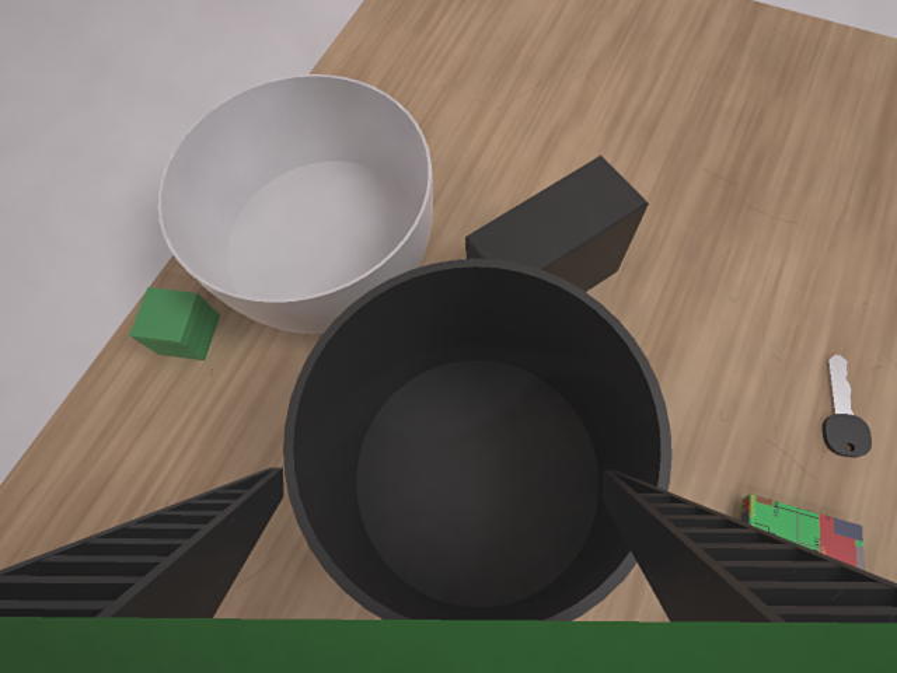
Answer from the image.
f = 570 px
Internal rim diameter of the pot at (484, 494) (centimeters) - 11.4 cm
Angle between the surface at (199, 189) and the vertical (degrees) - 7 deg
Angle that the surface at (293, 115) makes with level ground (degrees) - 84 deg
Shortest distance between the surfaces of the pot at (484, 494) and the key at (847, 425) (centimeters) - 10.4 cm
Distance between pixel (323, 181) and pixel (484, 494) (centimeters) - 20.0 cm
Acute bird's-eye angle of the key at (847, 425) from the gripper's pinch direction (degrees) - 83 deg
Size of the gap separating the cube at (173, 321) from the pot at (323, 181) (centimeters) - 0.7 cm
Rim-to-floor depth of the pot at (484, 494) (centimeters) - 9.6 cm
